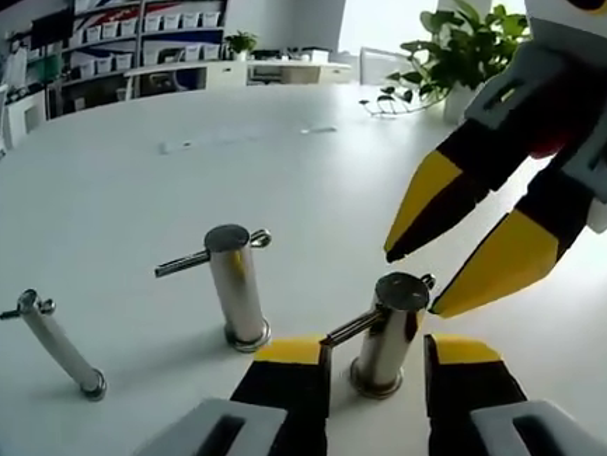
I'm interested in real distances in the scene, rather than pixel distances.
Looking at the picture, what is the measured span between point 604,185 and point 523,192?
34.0 cm

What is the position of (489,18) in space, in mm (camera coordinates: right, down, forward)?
(445, -538, 505)

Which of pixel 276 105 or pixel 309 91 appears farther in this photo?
pixel 309 91

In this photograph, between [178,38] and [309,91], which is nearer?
[309,91]

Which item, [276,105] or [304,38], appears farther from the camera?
[304,38]

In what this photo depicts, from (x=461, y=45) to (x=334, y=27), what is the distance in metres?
4.099

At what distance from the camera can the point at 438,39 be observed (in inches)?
25.16

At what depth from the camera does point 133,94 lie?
3.563 metres

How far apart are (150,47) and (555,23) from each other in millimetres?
5408

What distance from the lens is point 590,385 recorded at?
9.6cm

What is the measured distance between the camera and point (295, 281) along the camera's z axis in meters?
0.192

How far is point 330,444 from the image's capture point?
0.105 m

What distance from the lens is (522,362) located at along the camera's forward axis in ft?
0.413

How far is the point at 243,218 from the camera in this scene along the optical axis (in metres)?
0.252

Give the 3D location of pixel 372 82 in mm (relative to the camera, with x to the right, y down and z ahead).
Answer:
(357, -817, 1489)

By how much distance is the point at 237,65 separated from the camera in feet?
8.274

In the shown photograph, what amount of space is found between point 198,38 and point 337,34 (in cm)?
235.3
